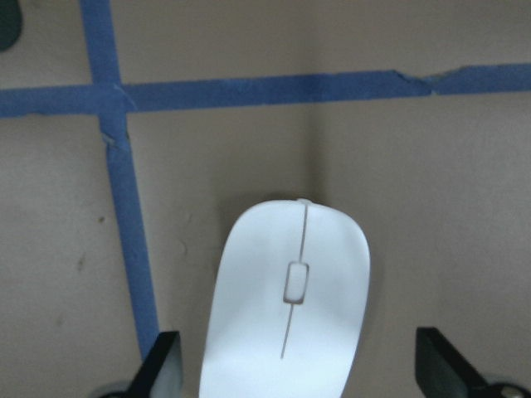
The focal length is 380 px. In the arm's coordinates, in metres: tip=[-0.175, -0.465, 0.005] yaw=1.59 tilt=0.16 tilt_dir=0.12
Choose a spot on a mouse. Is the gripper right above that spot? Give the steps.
Mouse: at (286, 307)
Spot straight below the gripper: (296, 340)
Offset right in the picture ≈ -0.005 m
Offset up in the picture ≈ 0.022 m
Picture right, in the arm's axes = (cos(yaw), sin(yaw)) = (cos(1.59), sin(1.59)) = (-0.019, 1.000)
Picture up, in the arm's axes = (-sin(yaw), cos(yaw)) = (-1.000, -0.019)
Move = offset right · picture right + offset up · picture up = -0.005 · (-0.019, 1.000) + 0.022 · (-1.000, -0.019) = (-0.022, -0.005) m
Target = tip + move = (-0.175, -0.465) + (-0.022, -0.005) = (-0.197, -0.470) m
Distance to move = √((-0.022)² + (-0.005)²) = 0.023 m
Lined up (within 0.02 m)? 0.023 ≥ 0.02, so no
